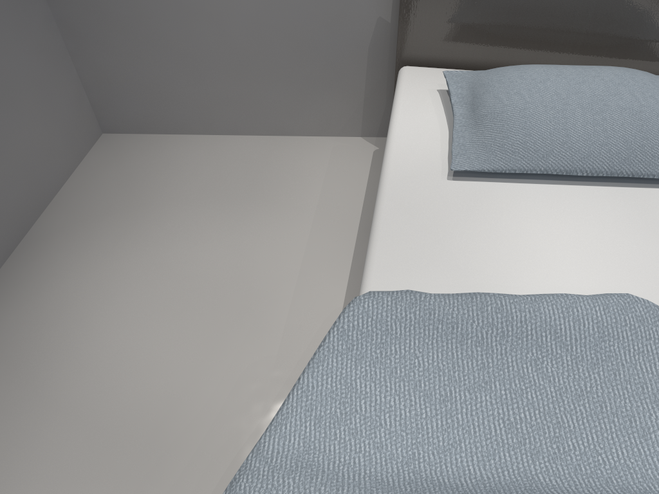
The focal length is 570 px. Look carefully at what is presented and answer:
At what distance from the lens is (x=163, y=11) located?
1.99m

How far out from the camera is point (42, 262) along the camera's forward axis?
1984 mm

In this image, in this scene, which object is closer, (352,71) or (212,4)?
(212,4)

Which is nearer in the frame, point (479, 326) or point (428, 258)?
point (479, 326)

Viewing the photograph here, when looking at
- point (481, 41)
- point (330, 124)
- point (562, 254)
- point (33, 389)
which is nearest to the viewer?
point (562, 254)

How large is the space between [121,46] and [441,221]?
1404 millimetres

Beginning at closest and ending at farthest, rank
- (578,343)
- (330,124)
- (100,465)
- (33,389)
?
(578,343)
(100,465)
(33,389)
(330,124)

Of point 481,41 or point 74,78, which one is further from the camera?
point 74,78

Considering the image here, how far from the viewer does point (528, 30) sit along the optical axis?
1.81 metres

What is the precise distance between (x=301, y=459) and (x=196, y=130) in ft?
5.50

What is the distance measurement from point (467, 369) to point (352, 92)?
1355 millimetres

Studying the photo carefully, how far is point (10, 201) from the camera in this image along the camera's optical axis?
6.46 ft

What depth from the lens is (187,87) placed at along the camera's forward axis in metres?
2.23

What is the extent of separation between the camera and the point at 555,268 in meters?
1.36

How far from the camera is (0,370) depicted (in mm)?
1715

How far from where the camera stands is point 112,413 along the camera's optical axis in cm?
161

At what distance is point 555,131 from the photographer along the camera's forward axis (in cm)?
151

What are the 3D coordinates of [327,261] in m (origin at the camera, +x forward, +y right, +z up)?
(1.94, -0.01, -0.05)

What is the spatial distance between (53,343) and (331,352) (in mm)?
1040

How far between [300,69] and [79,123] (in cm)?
91

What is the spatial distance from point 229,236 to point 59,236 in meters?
0.62

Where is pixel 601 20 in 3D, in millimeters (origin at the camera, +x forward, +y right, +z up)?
(1751, 834, 696)

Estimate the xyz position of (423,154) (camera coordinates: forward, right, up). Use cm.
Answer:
(164, 27, 27)
